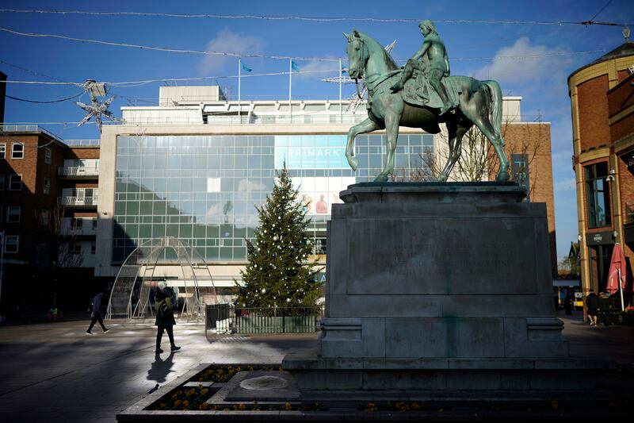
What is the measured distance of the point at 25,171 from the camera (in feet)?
184

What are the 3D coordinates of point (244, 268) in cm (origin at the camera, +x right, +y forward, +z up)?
(-749, 5481, -589)

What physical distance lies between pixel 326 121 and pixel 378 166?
780 centimetres

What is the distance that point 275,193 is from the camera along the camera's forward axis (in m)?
26.5

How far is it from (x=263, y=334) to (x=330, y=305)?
1595 cm

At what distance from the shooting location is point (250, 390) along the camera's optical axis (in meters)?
8.55

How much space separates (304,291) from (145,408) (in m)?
17.7

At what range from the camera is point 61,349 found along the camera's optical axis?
711 inches

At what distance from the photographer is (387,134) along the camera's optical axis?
9.57m

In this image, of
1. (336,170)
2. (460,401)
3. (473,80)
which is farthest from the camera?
(336,170)

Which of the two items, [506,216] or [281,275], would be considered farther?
[281,275]

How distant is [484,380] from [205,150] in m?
51.7

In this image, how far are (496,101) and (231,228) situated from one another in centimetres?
4724

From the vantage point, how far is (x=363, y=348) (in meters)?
8.27

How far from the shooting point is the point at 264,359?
45.8ft

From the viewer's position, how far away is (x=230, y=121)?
59562mm

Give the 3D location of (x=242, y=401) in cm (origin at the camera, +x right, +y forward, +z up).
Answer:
(-111, 797, -286)

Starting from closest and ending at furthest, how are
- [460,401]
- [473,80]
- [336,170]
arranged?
[460,401], [473,80], [336,170]

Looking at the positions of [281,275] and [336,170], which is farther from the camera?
[336,170]

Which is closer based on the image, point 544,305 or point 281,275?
point 544,305

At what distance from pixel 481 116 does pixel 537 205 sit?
1967 millimetres

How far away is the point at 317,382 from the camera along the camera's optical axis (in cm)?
807

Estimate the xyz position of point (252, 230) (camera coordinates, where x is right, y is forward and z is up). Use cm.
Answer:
(-669, 5500, -197)
